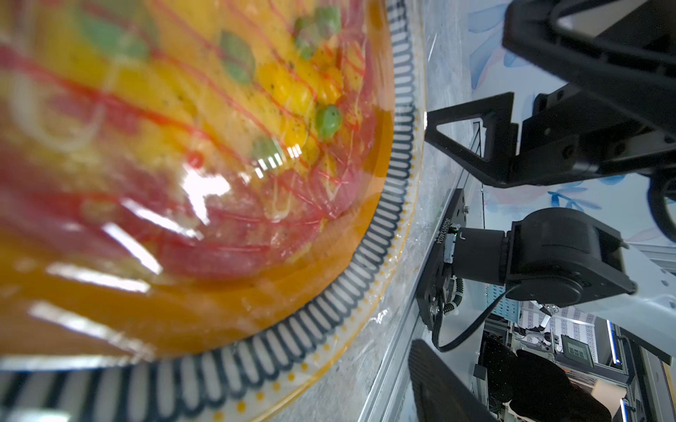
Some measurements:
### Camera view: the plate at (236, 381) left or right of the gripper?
Left

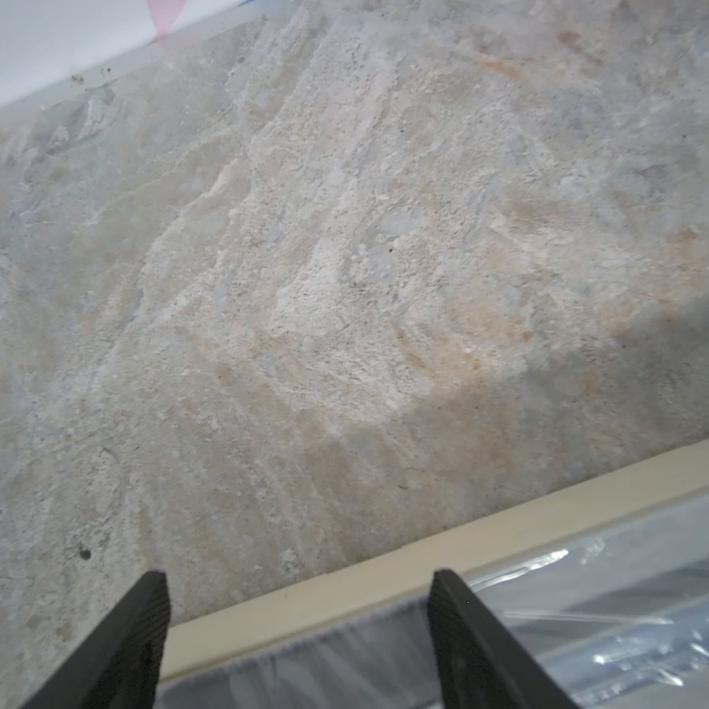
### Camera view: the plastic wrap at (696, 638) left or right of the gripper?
Right

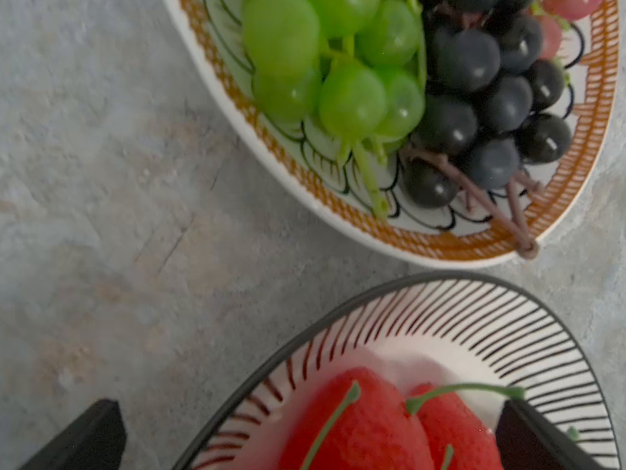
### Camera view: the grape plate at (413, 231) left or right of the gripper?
Right

